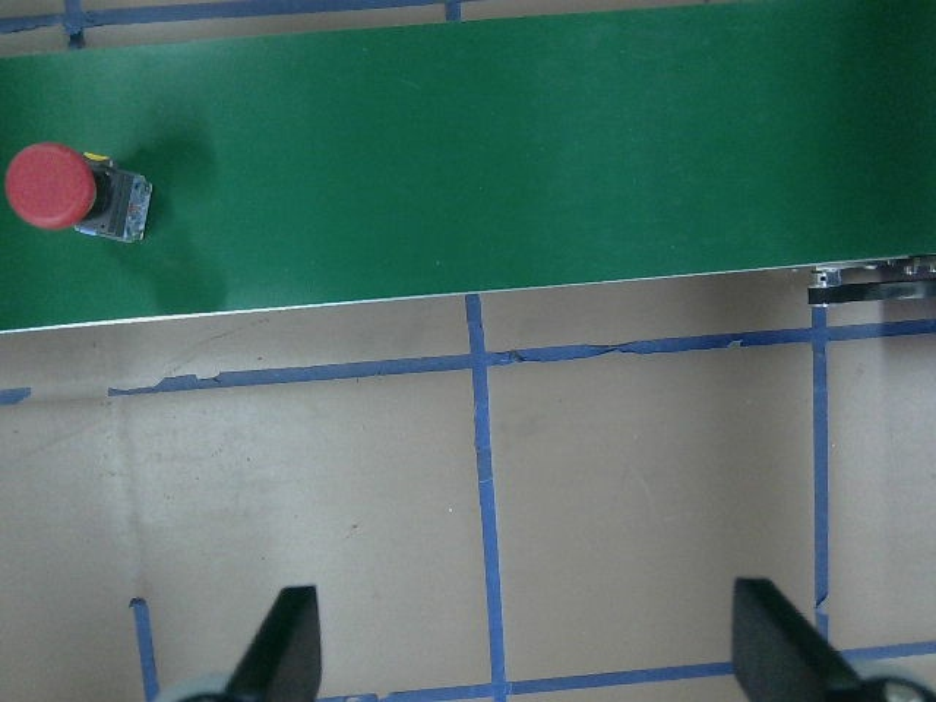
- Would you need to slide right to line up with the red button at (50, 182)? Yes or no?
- No
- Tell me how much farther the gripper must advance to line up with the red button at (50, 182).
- 0.172m
